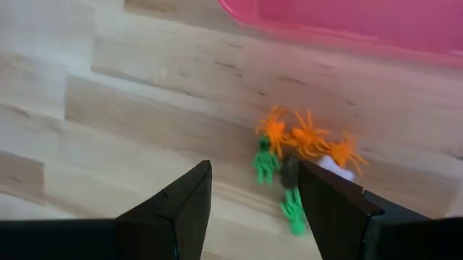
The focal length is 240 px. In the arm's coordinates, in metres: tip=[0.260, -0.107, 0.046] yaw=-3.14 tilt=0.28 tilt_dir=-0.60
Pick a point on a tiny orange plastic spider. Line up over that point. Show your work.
Tiny orange plastic spider: at (272, 128)
Spot straight below the gripper: (268, 143)
Error right in the picture ≈ 0.001 m
Error up in the picture ≈ 0.010 m
Picture right, in the arm's axes = (cos(yaw), sin(yaw)) = (cos(-3.14), sin(-3.14)) = (-1.000, -0.002)
Picture up, in the arm's axes = (-sin(yaw), cos(yaw)) = (0.002, -1.000)
Move = error right × picture right + error up × picture up = 0.001 × (-1.000, -0.002) + 0.010 × (0.002, -1.000) = (-0.001, -0.010) m
Goal = tip + move = (0.260, -0.107) + (-0.001, -0.010) = (0.259, -0.117) m
Length of the move = √((-0.001)² + (-0.010)²) = 0.010 m
Already lined up (within 0.02 m)? 0.010 < 0.02, so yes
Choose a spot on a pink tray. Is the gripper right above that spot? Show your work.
Pink tray: at (402, 28)
Spot straight below the gripper: (268, 143)
Error right in the picture ≈ 0.073 m
Error up in the picture ≈ 0.071 m
Picture right, in the arm's axes = (cos(yaw), sin(yaw)) = (cos(-3.14), sin(-3.14)) = (-1.000, -0.002)
Picture up, in the arm's axes = (-sin(yaw), cos(yaw)) = (0.002, -1.000)
Move = error right × picture right + error up × picture up = 0.073 × (-1.000, -0.002) + 0.071 × (0.002, -1.000) = (-0.073, -0.071) m
Goal = tip + move = (0.260, -0.107) + (-0.073, -0.071) = (0.187, -0.178) m
Length of the move = √((-0.073)² + (-0.071)²) = 0.102 m
Lined up (within 0.02 m)? 0.102 ≥ 0.02, so no
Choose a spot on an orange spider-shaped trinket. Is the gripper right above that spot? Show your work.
Orange spider-shaped trinket: at (341, 152)
Spot straight below the gripper: (268, 143)
Error right in the picture ≈ 0.046 m
Error up in the picture ≈ -0.004 m
Picture right, in the arm's axes = (cos(yaw), sin(yaw)) = (cos(-3.14), sin(-3.14)) = (-1.000, -0.002)
Picture up, in the arm's axes = (-sin(yaw), cos(yaw)) = (0.002, -1.000)
Move = error right × picture right + error up × picture up = 0.046 × (-1.000, -0.002) + (-0.004) × (0.002, -1.000) = (-0.046, 0.004) m
Goal = tip + move = (0.260, -0.107) + (-0.046, 0.004) = (0.214, -0.103) m
Length of the move = √((-0.046)² + 0.004²) = 0.046 m
Lined up (within 0.02 m)? 0.046 ≥ 0.02, so no
